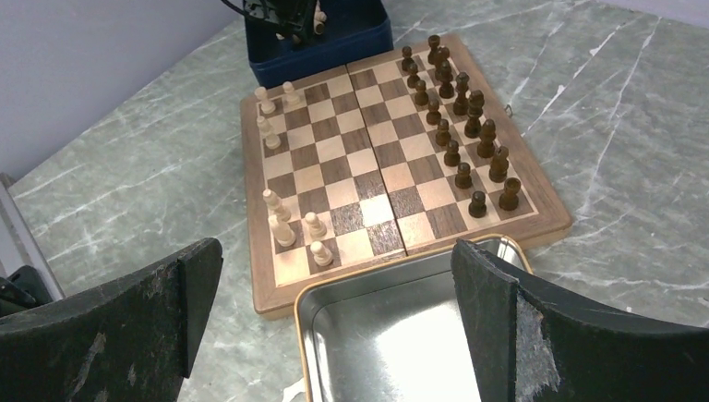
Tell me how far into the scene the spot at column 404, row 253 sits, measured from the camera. Approx. 35.5 centimeters
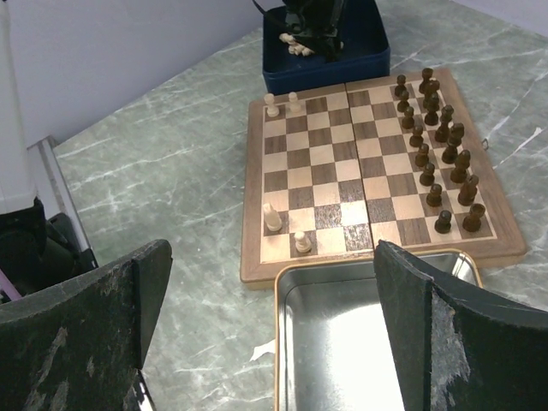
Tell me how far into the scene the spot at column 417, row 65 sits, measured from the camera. Approx. 55.7 centimeters
